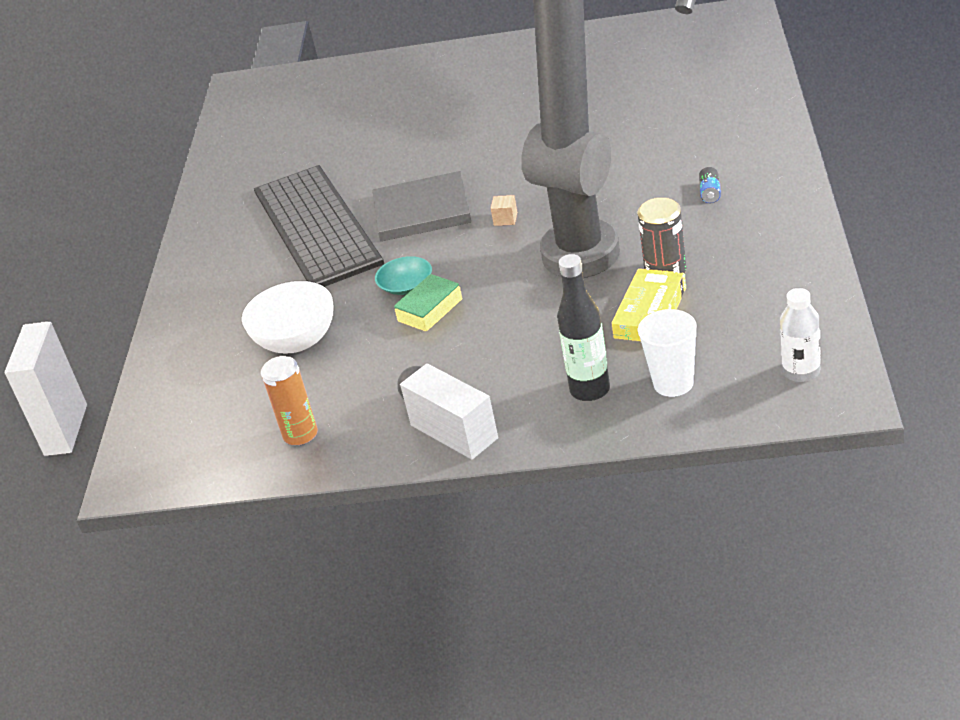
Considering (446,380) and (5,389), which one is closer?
(446,380)

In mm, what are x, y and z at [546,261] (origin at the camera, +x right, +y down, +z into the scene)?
(107, -159, 2440)

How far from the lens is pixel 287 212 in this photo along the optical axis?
2.690m

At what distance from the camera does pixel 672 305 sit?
2.302m

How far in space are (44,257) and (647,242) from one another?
2544 mm

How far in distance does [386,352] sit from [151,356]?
1.306ft

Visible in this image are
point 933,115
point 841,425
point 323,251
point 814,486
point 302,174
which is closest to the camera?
point 841,425

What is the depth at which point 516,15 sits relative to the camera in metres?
5.055

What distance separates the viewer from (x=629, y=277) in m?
2.407

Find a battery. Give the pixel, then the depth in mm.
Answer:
(709, 185), 2510 mm

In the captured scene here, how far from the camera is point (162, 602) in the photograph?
3.235 metres

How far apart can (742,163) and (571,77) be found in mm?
482

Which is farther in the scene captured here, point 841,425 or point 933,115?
point 933,115

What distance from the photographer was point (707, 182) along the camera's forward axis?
2.518 m

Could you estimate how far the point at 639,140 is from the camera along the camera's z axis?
271.3 centimetres

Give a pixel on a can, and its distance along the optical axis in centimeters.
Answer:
(289, 400), 216.6 centimeters

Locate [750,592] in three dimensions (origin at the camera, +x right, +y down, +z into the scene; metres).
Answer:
(0.534, 0.459, 2.991)

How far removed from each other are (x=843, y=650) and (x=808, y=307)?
1.003 metres

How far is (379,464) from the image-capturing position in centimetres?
216.5
